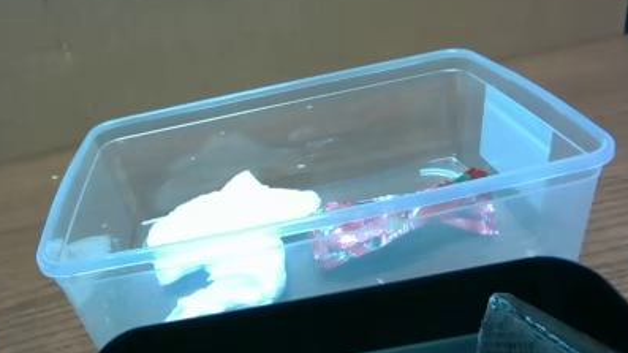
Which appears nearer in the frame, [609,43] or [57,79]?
[57,79]

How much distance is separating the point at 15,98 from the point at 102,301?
393mm

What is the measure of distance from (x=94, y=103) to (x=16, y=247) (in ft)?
0.689

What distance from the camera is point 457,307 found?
30.6 cm

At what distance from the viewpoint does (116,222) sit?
1.300ft

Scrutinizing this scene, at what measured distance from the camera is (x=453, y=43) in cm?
63.7

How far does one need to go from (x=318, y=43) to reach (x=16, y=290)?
40.8 cm

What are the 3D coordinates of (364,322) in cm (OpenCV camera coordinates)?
(2.6, 8.0, 29.9)

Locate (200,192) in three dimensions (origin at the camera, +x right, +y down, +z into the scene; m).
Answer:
(-0.102, 0.014, 0.451)

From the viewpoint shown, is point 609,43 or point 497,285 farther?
point 609,43

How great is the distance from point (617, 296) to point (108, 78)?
1.689ft

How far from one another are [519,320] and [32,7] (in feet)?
1.896

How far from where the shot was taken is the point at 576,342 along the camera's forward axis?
0.081 metres

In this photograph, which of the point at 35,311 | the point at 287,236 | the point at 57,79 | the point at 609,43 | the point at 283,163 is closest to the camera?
the point at 287,236

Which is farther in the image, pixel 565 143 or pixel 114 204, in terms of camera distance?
pixel 114 204

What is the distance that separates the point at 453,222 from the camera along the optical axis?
300 mm

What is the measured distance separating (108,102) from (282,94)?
0.270 meters

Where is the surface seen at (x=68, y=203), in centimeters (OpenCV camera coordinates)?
(-15.7, 1.8, 31.1)

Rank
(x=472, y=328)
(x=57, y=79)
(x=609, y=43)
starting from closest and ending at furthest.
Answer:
1. (x=472, y=328)
2. (x=57, y=79)
3. (x=609, y=43)

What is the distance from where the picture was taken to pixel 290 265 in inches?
11.84

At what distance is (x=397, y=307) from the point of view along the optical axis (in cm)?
29.8

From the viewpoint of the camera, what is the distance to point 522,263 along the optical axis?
0.298 m

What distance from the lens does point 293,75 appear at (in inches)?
24.23
